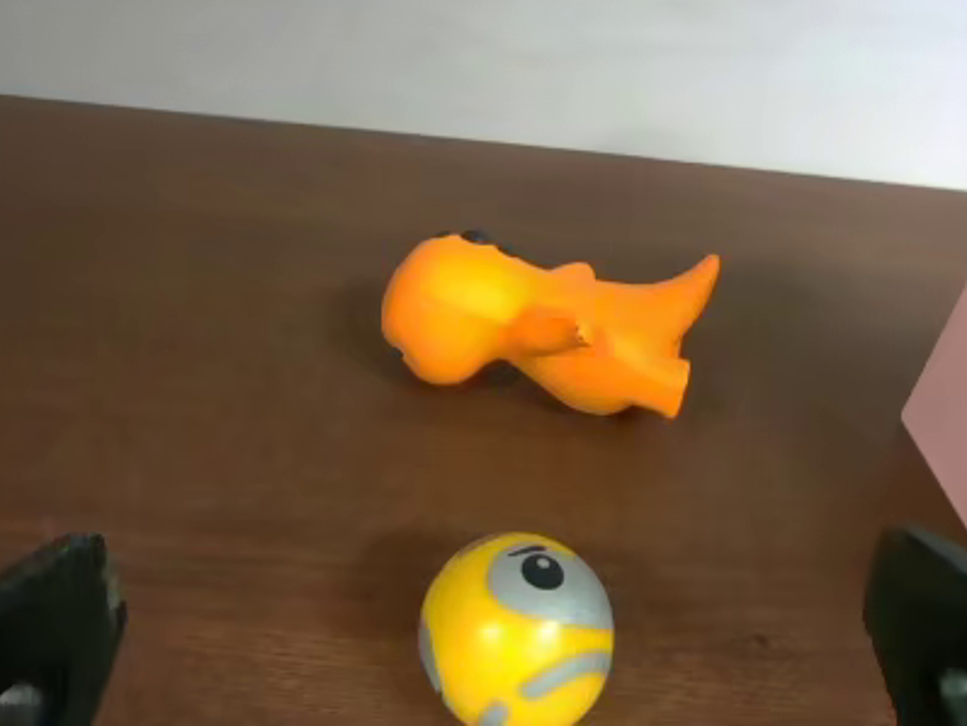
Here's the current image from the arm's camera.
**Question:** Approach-axis distance from fingertips to the yellow ball near (516,608), please.
**Answer:** Approximately 8.8 cm.

**Question:** Looking down the gripper's axis, how far ahead of the tips is the orange toy near (484,309)?
**Answer:** 22.4 cm or so.

**Question:** wrist cam says up or down from the gripper axis for the yellow ball near (516,608)?
**Answer:** Move down in the image.

